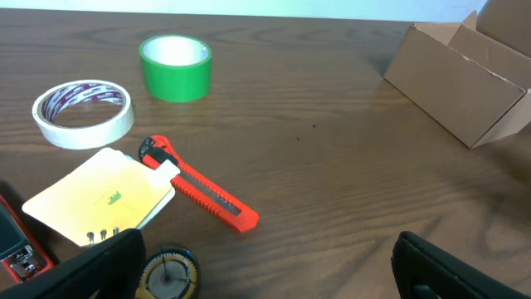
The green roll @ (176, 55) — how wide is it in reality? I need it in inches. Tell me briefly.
The width of the green roll @ (176, 55) is 3.3 inches.
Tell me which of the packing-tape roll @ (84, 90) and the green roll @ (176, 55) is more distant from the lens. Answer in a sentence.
Between the packing-tape roll @ (84, 90) and the green roll @ (176, 55), the greater distance from the camera belongs to the green roll.
